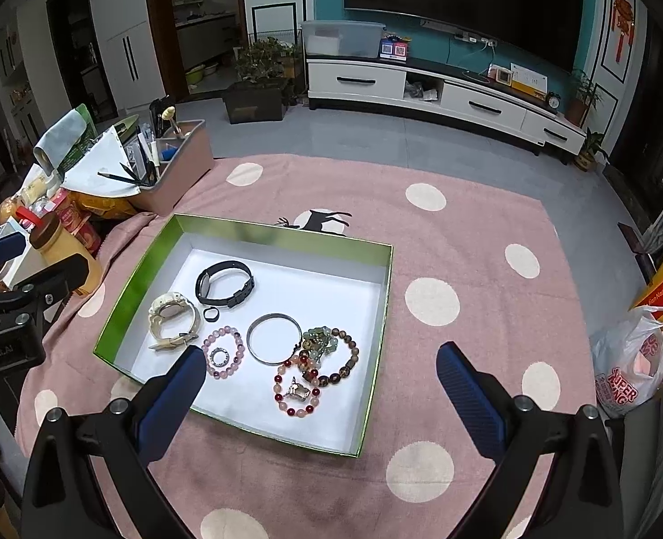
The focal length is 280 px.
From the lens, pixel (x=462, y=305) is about 32.2 centimetres away.
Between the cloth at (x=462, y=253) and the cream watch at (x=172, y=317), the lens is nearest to the cream watch.
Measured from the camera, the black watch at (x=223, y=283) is 33.6 centimetres away.
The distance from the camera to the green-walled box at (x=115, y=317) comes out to 23.1 centimetres.
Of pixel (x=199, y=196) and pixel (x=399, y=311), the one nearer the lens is pixel (x=399, y=311).
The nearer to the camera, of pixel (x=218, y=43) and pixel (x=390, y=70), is pixel (x=390, y=70).
